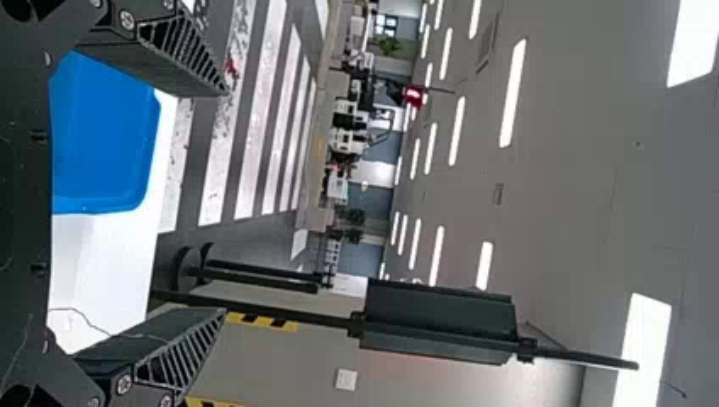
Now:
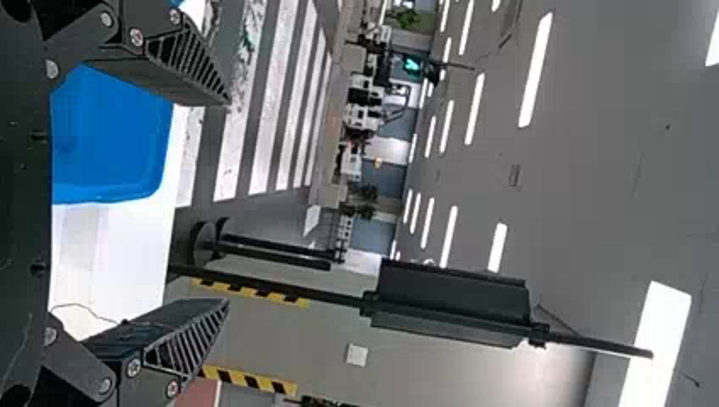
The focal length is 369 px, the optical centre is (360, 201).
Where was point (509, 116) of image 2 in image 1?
[490, 136]
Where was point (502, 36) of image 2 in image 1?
[480, 62]
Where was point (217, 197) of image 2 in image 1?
[203, 222]
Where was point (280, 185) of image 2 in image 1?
[266, 209]
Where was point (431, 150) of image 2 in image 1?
[416, 171]
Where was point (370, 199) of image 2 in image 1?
[357, 222]
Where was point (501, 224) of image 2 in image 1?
[487, 243]
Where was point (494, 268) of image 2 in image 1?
[481, 286]
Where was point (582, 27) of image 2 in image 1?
[554, 53]
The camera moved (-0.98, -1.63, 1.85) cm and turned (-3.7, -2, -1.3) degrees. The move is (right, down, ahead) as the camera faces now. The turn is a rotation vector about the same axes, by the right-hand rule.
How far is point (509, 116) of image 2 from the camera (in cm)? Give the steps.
Match in image 1: (490, 136)
Lens distortion: small
Corrected for the turn = (490, 136) rotated by (3.7, 2, 1.3) degrees = (508, 113)
Parallax in y = 113 - 116 = -3 px, too small to triangulate
Estimated depth: about 464.3 cm
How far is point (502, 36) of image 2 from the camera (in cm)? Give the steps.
Match in image 1: (480, 62)
Lens distortion: small
Corrected for the turn = (480, 62) rotated by (3.7, 2, 1.3) degrees = (501, 35)
Parallax in x = 501 - 502 = -1 px, too small to triangulate
Estimated depth: about 545.0 cm
